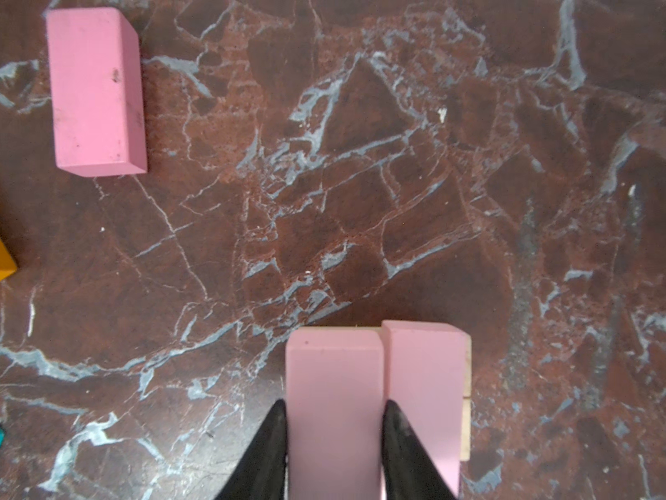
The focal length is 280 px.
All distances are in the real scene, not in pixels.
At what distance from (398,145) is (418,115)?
0.057 ft

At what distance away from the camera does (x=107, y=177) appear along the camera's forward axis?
0.129 m

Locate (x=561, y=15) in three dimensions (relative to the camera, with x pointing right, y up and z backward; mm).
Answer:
(115, 110, -143)

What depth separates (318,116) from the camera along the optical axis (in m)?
0.135

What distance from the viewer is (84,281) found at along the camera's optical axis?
0.127 meters

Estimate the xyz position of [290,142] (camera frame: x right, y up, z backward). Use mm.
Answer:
(-20, 48, -134)

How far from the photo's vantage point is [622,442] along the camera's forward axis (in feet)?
0.456

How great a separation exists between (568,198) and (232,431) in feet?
0.633

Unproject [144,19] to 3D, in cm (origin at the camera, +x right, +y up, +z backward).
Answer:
(-8.8, 10.0, -13.1)

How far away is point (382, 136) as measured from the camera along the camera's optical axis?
13.6cm

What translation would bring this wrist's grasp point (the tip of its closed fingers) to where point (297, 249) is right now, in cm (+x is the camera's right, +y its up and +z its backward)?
(-1.5, 5.1, -3.9)

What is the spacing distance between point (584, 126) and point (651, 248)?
6.6 cm

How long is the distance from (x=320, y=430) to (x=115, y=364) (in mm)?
103

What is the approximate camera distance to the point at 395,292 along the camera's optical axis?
135 millimetres

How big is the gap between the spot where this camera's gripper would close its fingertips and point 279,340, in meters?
0.046

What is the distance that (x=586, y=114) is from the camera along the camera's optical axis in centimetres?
14.2

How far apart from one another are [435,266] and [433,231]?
0.016 metres

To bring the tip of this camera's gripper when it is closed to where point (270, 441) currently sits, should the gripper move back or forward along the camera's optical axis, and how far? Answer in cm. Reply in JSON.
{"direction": "back", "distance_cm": 2.0}

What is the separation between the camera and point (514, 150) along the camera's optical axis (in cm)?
14.0

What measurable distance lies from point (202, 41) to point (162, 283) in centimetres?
10.7

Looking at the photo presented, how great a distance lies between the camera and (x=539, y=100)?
141 mm

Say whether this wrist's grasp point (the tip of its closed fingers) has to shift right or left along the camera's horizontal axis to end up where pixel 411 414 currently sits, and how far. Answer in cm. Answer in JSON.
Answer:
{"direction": "right", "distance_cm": 3.0}
